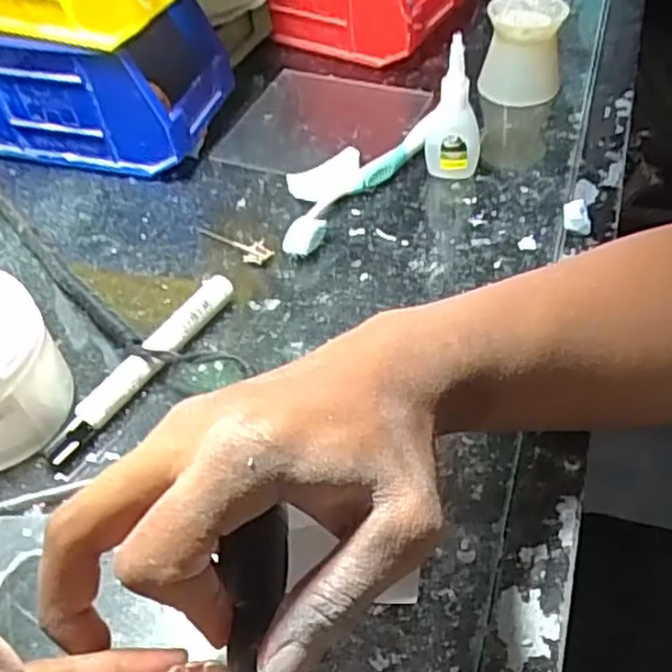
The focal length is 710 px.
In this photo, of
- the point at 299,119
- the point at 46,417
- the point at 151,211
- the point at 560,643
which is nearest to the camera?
the point at 560,643

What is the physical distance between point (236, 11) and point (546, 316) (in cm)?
42.6

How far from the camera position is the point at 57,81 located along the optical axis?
507mm

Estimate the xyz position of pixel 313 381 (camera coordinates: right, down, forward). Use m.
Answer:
(-0.008, 0.017, 0.251)

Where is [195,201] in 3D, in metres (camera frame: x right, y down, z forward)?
(-0.094, -0.087, 0.515)

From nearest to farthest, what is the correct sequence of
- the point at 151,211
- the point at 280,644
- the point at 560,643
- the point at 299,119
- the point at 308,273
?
the point at 280,644 < the point at 560,643 < the point at 308,273 < the point at 151,211 < the point at 299,119

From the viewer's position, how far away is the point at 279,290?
44.9 cm

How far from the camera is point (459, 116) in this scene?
480 millimetres

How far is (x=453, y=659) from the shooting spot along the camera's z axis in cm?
28.1

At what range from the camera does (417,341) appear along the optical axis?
0.277m

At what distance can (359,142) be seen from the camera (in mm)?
557

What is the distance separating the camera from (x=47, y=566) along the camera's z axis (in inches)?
8.69

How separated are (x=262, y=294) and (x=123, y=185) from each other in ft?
0.508

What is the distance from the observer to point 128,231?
1.640ft

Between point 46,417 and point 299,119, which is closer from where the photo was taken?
point 46,417

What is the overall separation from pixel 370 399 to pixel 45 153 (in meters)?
0.404

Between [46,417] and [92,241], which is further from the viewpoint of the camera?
[92,241]

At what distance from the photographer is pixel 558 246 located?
18.09 inches

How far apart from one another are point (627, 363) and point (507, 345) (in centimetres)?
6.3

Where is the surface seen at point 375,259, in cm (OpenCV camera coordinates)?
(2.5, -4.5, 46.0)

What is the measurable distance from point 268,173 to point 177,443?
33.5 centimetres

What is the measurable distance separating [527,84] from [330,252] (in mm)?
225

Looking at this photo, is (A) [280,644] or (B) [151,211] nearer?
(A) [280,644]
